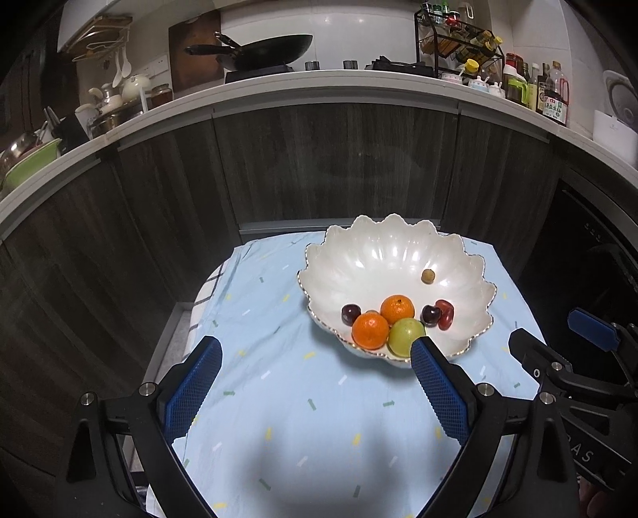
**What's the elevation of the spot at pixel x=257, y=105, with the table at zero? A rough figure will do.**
approx. 27 centimetres

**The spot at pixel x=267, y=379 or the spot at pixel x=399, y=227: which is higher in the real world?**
the spot at pixel x=399, y=227

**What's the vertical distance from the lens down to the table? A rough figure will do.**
approx. 29 centimetres

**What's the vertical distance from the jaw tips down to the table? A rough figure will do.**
approx. 17 centimetres

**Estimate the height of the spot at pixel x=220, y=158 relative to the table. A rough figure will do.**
approx. 15 centimetres

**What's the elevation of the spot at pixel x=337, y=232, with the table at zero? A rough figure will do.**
approx. 6 centimetres

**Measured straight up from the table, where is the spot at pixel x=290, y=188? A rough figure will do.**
approx. 5 centimetres

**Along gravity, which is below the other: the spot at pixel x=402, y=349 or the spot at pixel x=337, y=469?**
the spot at pixel x=337, y=469

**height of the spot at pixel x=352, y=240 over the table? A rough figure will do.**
approx. 4 centimetres

